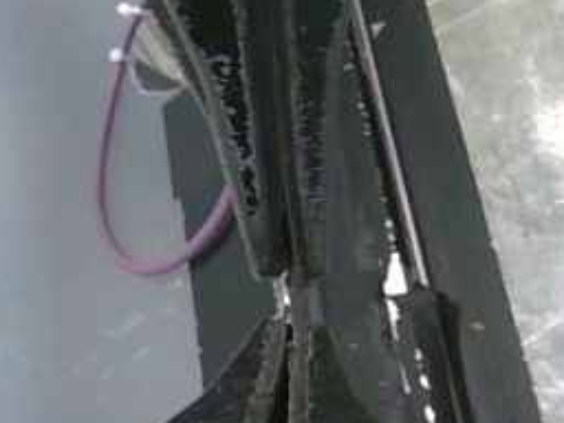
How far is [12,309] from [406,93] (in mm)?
293

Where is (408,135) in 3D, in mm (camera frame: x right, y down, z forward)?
(58, -34, 392)

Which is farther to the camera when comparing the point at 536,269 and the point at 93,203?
the point at 93,203

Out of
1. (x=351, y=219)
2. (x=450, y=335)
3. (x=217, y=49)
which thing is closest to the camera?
(x=217, y=49)

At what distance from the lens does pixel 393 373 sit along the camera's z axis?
1.166ft

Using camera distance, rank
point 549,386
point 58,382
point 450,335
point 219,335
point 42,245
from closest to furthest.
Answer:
point 549,386 → point 450,335 → point 219,335 → point 58,382 → point 42,245

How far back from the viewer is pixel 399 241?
0.38m

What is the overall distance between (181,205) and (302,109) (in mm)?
349

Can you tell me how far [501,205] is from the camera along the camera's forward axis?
35.0 cm

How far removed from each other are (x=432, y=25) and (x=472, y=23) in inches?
0.84

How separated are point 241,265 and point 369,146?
86 millimetres

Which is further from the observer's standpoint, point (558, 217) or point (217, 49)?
point (558, 217)

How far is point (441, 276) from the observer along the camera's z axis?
0.36m

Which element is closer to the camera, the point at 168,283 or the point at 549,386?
the point at 549,386

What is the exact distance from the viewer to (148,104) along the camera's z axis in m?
0.52

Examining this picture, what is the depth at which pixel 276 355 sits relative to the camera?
12.5 cm

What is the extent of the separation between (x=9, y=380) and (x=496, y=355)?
0.32m

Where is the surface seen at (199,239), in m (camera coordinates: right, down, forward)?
(-0.041, 0.014, 0.438)

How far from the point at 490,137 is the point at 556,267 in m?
0.07

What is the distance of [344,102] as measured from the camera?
1.387 feet

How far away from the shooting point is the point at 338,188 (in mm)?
407

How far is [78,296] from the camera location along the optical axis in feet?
1.67

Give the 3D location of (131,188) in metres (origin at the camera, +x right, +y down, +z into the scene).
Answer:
(-0.086, -0.013, 0.505)
